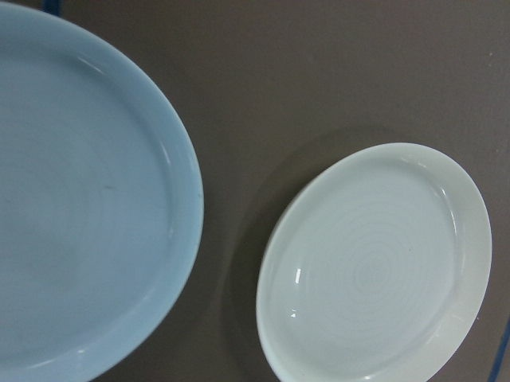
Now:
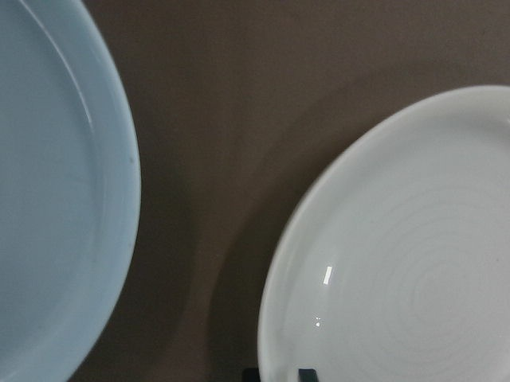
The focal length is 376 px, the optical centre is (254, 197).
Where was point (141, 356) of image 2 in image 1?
[188, 318]
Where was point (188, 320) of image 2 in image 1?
[217, 294]
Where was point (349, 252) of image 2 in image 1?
[317, 246]
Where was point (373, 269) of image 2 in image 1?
[333, 256]
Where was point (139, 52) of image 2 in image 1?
[189, 129]
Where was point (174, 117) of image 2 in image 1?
[209, 166]
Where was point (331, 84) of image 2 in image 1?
[303, 142]
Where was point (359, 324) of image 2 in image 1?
[326, 293]
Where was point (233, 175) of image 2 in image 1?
[244, 200]
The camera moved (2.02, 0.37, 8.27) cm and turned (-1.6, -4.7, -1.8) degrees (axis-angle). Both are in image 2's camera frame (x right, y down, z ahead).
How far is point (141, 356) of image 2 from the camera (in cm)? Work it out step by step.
Match in image 1: (188, 318)
Lens distortion: small
With the camera's turn undone = (188, 318) rotated by (1.6, 4.7, 1.8) degrees = (216, 304)
Disparity in x = 216 - 141 = 75 px
Pixels from centre = 216 - 254 = -38 px
Depth = (focal length * move right - pixels from centre * move ahead) / disparity = (376 * 2.02 - (-38) * 8.27) / 75 = (759.52 - (-314.26)) / 75 = 1073.78 / 75 = 14.3 cm
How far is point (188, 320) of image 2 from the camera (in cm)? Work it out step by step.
Match in image 1: (217, 294)
Lens distortion: small
With the camera's turn undone = (217, 294) rotated by (1.6, 4.7, 1.8) degrees = (245, 282)
Disparity in x = 245 - 188 = 57 px
Pixels from centre = 245 - 254 = -9 px
Depth = (focal length * move right - pixels from centre * move ahead) / disparity = (376 * 2.02 - (-9) * 8.27) / 57 = (759.52 - (-74.43)) / 57 = 833.95 / 57 = 14.6 cm
